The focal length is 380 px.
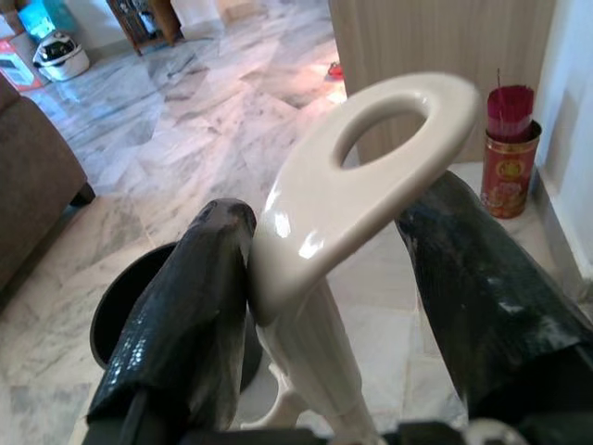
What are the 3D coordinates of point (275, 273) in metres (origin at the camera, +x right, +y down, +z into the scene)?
(-0.004, 0.010, 0.069)

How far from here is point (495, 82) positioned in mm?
923

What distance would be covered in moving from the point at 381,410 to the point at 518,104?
0.673 meters

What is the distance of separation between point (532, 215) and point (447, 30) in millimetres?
483

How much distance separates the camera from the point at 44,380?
1001 millimetres

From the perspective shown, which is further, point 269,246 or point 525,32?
point 525,32

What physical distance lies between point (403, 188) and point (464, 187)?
0.026 meters

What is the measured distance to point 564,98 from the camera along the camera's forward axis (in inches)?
30.39

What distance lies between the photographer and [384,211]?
61 millimetres

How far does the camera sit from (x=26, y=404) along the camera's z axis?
0.967 meters

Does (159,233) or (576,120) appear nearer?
(576,120)

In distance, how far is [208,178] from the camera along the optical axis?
141.2 cm

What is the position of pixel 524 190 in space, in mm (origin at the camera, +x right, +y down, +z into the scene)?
(533, -67, 878)

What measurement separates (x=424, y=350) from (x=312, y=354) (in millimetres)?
764

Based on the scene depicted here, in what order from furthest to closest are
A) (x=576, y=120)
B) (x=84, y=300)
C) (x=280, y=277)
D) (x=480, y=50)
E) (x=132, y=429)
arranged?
(x=84, y=300) → (x=480, y=50) → (x=576, y=120) → (x=132, y=429) → (x=280, y=277)

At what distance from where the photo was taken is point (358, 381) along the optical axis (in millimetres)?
125

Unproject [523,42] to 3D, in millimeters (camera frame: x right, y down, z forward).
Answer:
(512, -400, 851)

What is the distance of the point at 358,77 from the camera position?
96.9 cm

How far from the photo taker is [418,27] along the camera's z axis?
0.862 m

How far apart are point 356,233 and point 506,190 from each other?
0.946 meters

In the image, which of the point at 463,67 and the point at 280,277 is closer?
the point at 280,277

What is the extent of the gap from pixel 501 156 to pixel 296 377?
86.8cm

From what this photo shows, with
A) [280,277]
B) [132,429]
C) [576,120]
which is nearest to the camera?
[280,277]
